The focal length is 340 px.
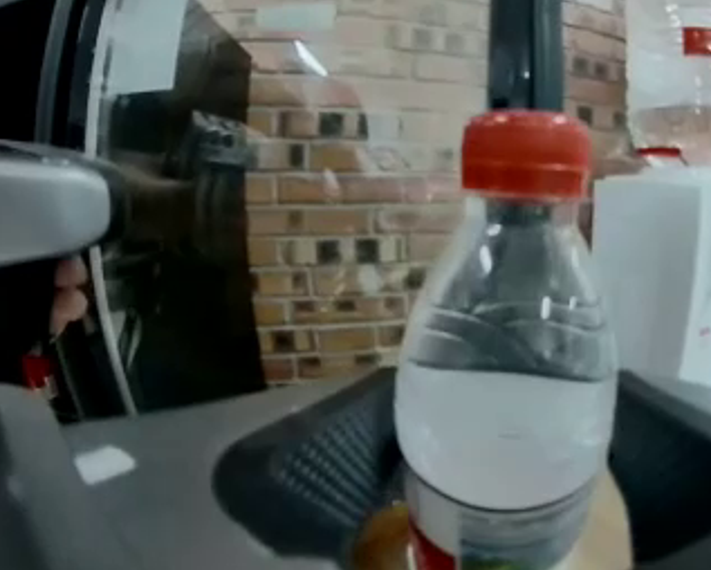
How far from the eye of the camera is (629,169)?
573mm

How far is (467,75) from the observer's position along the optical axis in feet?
0.61

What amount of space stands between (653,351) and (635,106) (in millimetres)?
459

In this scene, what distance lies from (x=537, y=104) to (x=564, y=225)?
13.9cm

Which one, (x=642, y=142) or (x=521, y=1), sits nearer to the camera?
(x=521, y=1)

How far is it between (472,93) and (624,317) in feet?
1.75

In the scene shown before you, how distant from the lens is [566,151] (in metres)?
0.06

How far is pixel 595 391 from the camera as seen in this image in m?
0.06

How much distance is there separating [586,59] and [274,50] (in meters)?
0.70

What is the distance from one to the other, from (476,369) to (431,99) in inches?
7.49

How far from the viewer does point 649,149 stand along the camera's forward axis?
1.333 ft

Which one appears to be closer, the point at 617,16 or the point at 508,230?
the point at 508,230

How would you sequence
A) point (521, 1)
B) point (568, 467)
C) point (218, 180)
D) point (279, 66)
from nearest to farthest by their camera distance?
point (568, 467) < point (521, 1) < point (279, 66) < point (218, 180)

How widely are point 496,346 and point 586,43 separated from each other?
82.1cm

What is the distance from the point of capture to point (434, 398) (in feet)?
0.25

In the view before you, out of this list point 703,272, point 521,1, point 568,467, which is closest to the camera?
point 568,467

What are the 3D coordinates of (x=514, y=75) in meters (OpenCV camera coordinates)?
(0.088, -0.127, 0.162)

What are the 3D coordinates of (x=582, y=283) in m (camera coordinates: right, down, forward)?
(0.048, 0.002, 0.062)

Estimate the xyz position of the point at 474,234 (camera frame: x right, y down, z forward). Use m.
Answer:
(0.026, -0.011, 0.074)

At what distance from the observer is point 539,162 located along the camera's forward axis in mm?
60

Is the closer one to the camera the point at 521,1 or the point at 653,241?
the point at 521,1

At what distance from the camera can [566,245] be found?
64mm

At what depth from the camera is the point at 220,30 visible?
0.21 meters
